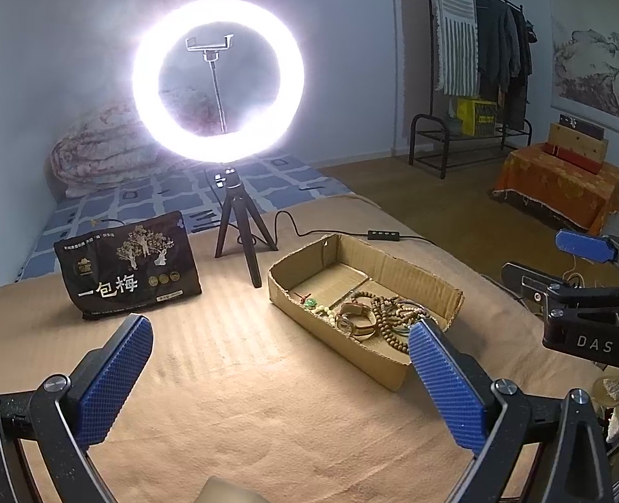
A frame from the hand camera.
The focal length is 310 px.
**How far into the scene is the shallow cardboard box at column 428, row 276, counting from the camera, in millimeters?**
Around 452 mm.

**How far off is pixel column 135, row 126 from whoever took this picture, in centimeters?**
Around 96.9 cm.

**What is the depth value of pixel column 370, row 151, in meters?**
Around 2.173 m.

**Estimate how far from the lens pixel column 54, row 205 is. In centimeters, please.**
Around 91.0 cm.

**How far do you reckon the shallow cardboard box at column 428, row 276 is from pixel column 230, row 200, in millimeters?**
Around 346 mm.

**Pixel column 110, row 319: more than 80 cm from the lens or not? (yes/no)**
No.

